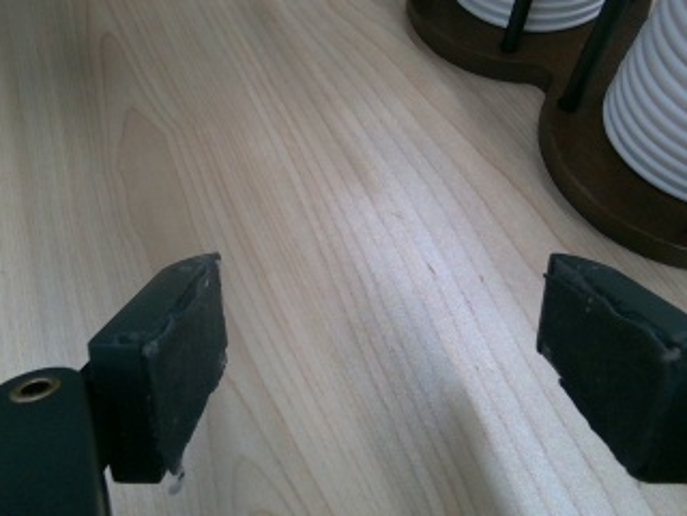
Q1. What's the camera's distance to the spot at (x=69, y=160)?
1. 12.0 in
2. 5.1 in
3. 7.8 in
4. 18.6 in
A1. 3. 7.8 in

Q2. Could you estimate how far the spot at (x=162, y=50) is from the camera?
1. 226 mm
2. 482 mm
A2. 1. 226 mm

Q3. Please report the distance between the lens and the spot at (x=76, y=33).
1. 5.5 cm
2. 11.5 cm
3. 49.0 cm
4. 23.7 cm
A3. 4. 23.7 cm

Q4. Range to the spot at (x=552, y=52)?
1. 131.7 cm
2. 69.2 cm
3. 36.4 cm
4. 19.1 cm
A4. 4. 19.1 cm

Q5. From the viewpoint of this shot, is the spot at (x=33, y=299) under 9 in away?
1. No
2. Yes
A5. 2. Yes

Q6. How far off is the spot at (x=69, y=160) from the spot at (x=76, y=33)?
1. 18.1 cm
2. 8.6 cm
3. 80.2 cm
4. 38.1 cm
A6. 2. 8.6 cm

